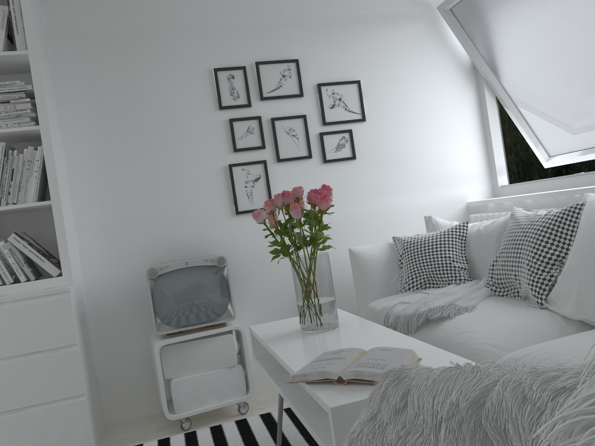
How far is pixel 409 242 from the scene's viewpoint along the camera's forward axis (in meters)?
2.95

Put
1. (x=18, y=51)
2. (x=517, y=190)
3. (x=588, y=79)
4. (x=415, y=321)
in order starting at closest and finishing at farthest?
1. (x=415, y=321)
2. (x=18, y=51)
3. (x=588, y=79)
4. (x=517, y=190)

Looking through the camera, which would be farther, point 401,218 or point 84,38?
point 401,218

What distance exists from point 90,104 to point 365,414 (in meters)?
2.55

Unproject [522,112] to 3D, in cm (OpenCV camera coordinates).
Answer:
(151, -74, 346)

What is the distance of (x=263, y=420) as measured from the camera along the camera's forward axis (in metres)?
2.59

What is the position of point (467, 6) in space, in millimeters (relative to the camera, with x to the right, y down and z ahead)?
(1068, -1360, 3237)

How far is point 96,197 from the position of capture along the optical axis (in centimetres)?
290

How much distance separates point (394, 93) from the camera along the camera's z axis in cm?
339

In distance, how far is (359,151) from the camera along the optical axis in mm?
3316

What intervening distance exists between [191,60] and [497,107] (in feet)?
6.74

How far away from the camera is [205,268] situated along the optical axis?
106 inches

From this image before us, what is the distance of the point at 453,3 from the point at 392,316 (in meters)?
2.08

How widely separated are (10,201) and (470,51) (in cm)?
291

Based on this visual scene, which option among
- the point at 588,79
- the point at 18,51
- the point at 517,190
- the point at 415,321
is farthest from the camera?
the point at 517,190

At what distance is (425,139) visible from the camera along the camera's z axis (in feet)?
11.3

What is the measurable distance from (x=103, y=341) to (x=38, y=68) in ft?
4.88

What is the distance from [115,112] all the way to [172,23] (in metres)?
0.63

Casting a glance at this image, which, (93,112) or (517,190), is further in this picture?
(517,190)

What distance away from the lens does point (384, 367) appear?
1.40 meters

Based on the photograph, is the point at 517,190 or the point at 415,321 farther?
the point at 517,190

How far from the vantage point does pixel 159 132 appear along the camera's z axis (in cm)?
300

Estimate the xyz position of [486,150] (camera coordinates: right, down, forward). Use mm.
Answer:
(1301, -503, 3556)
